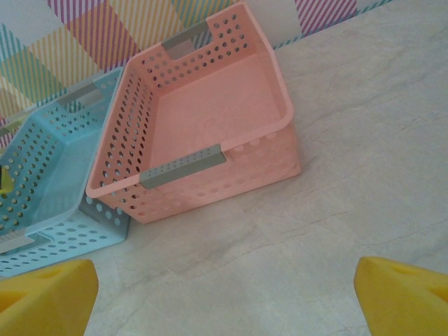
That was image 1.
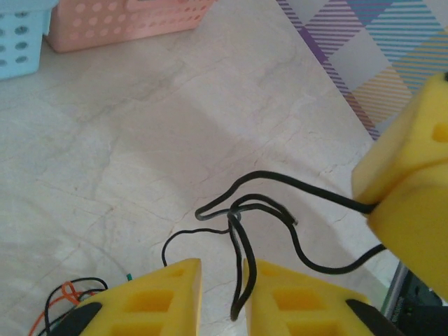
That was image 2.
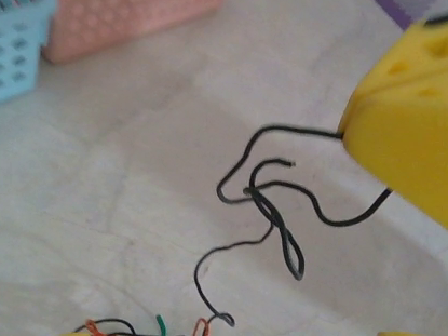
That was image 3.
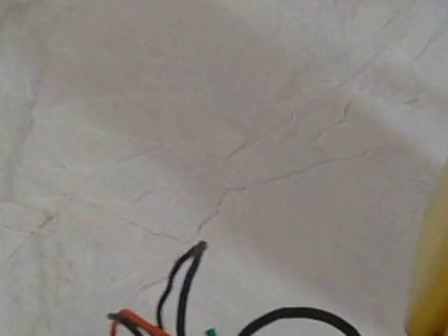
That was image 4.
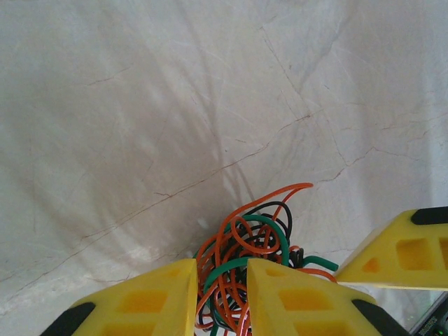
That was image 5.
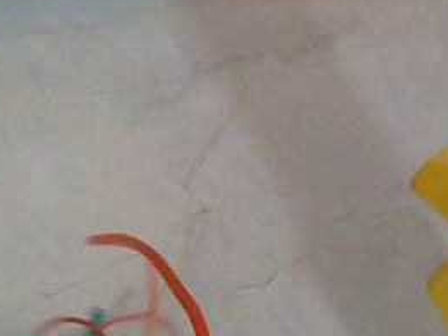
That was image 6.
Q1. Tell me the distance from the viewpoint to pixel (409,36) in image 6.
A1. around 49.9 cm

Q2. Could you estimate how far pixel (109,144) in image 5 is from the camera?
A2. around 10.3 cm

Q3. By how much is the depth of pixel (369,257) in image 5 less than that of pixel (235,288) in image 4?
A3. 16.2 cm

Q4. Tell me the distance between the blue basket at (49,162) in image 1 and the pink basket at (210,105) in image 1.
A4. around 31.3 cm

